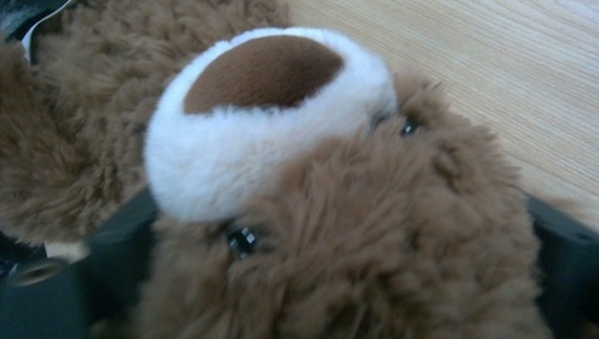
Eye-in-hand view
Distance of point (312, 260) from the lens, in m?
0.066
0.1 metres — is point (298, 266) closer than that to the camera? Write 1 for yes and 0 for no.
1
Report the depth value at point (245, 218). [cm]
7.1
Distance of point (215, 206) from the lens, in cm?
7.2
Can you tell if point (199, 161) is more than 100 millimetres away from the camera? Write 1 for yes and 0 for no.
0
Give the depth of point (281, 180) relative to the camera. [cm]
7.4
